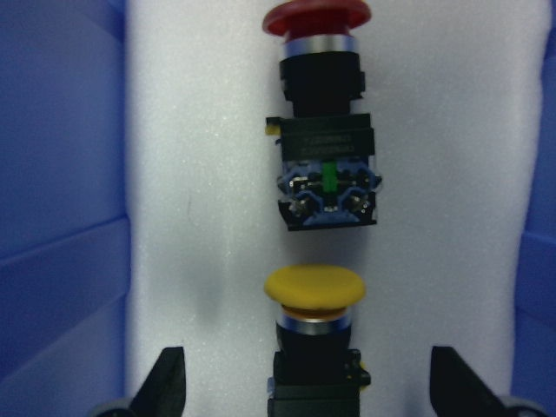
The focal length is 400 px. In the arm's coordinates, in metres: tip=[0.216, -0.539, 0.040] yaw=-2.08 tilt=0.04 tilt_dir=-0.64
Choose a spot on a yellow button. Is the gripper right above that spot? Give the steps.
Yellow button: at (306, 287)
Spot straight below the gripper: (311, 354)
Error right in the image ≈ -0.003 m
Error up in the image ≈ 0.029 m
Image right, in the arm's axes = (cos(yaw), sin(yaw)) = (cos(-2.08), sin(-2.08)) = (-0.487, -0.873)
Image up, in the arm's axes = (-sin(yaw), cos(yaw)) = (0.873, -0.487)
Move = error right × image right + error up × image up = -0.003 × (-0.487, -0.873) + 0.029 × (0.873, -0.487) = (0.027, -0.012) m
Goal = tip + move = (0.216, -0.539) + (0.027, -0.012) = (0.243, -0.551) m
Length of the move = √(0.027² + (-0.012)²) = 0.030 m
Lined up (within 0.02 m)? 0.030 ≥ 0.02, so no
